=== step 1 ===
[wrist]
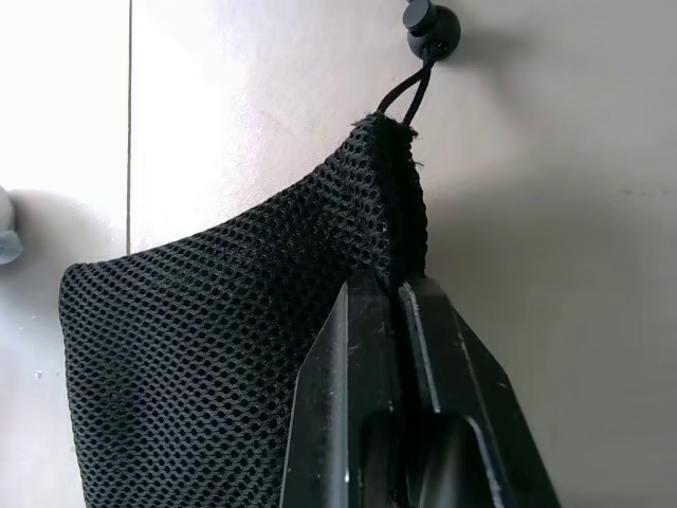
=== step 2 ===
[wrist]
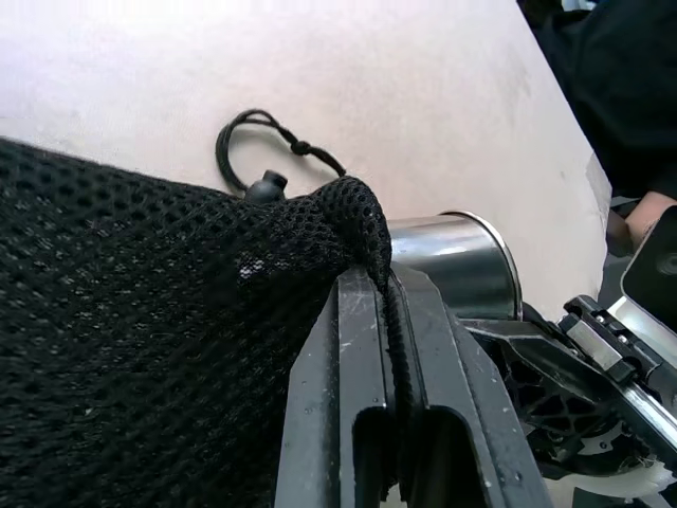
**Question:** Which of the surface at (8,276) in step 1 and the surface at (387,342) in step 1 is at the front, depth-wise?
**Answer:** the surface at (387,342) in step 1

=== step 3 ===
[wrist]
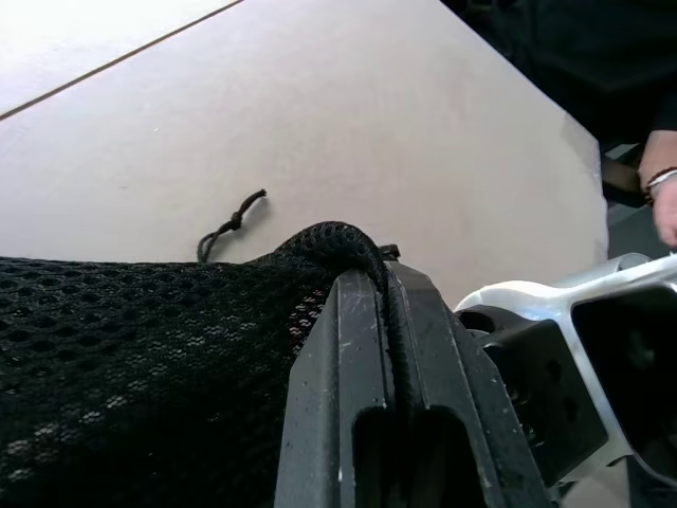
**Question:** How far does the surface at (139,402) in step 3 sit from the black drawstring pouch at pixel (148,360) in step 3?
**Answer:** roughly 12 mm

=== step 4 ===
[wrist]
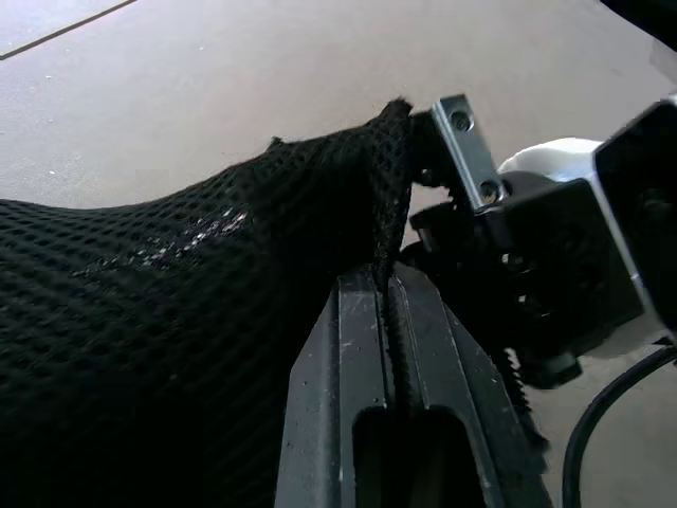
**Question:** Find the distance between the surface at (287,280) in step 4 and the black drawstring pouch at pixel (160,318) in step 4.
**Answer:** roughly 29 mm

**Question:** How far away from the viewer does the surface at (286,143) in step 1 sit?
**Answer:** roughly 165 mm

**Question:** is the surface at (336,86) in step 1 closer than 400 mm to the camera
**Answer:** yes

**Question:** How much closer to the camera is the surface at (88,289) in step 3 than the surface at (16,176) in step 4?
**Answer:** 56 mm

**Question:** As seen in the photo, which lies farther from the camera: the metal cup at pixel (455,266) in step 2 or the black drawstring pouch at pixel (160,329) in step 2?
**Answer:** the metal cup

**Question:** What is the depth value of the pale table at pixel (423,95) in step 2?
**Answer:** roughly 281 mm

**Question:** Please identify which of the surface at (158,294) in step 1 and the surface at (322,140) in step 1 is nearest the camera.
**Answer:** the surface at (158,294) in step 1

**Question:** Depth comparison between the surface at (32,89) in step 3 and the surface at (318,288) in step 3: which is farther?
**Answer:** the surface at (32,89) in step 3

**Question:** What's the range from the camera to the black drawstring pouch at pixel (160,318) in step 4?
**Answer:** roughly 91 mm

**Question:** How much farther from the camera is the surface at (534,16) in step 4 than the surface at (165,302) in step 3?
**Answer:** 286 mm

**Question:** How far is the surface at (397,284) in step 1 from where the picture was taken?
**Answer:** roughly 86 mm

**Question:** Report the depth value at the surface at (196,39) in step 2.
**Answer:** roughly 170 mm

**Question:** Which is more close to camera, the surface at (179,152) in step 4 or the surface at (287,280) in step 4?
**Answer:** the surface at (287,280) in step 4

